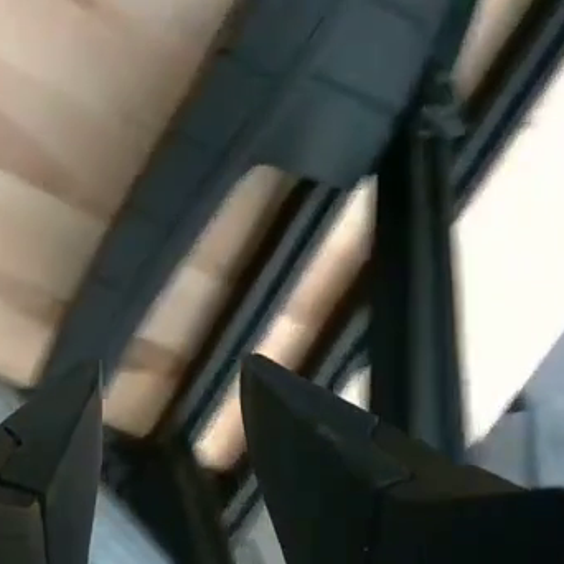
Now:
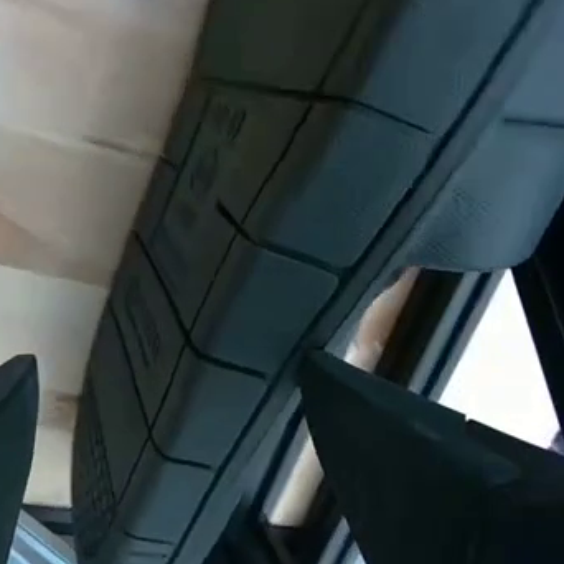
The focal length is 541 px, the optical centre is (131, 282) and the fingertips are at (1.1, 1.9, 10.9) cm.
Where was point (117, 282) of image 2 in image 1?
[116, 225]
